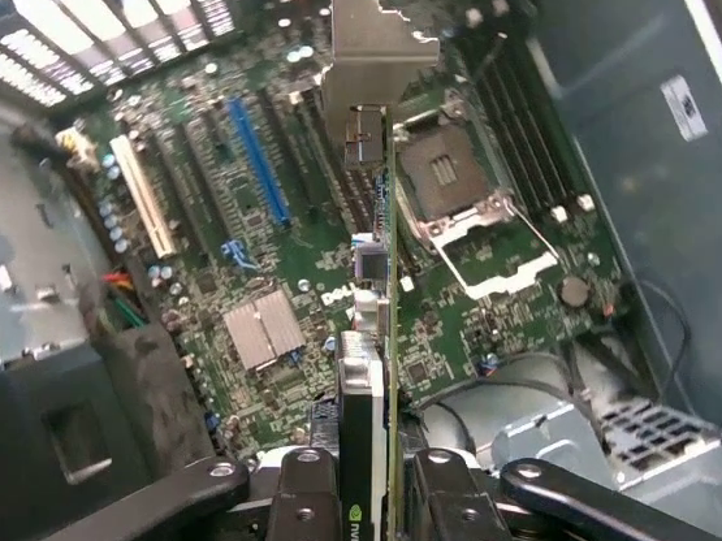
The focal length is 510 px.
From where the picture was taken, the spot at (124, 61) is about 13 inches away.
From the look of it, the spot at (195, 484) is 4 inches from the camera.
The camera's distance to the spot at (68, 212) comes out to 13 inches.
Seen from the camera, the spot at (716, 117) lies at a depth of 9 inches.
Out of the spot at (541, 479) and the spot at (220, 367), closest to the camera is the spot at (541, 479).
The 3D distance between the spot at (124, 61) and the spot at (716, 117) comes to 13 inches.
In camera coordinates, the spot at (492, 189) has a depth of 14 inches.
